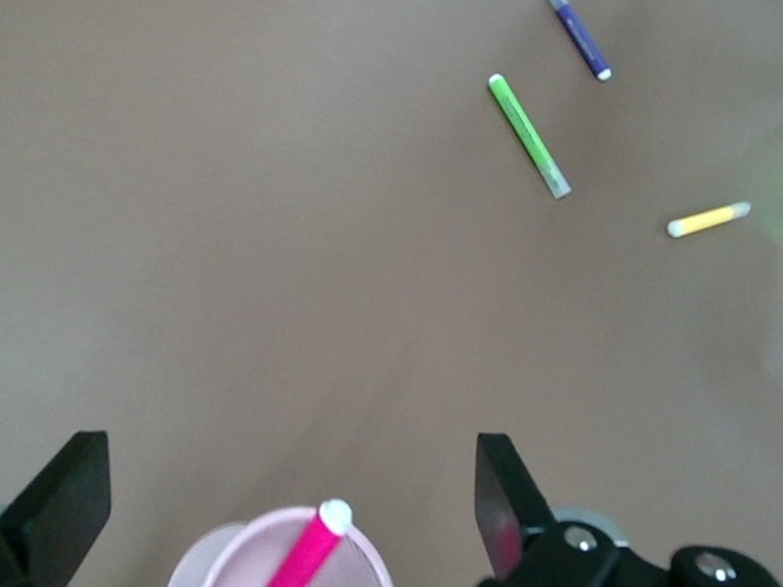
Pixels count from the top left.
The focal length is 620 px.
Give the end-effector-frame move to the pink marker, all three parts. Reply in plain English.
=> 0.6 cm right, 7.8 cm down and 8.2 cm forward, gripper frame.
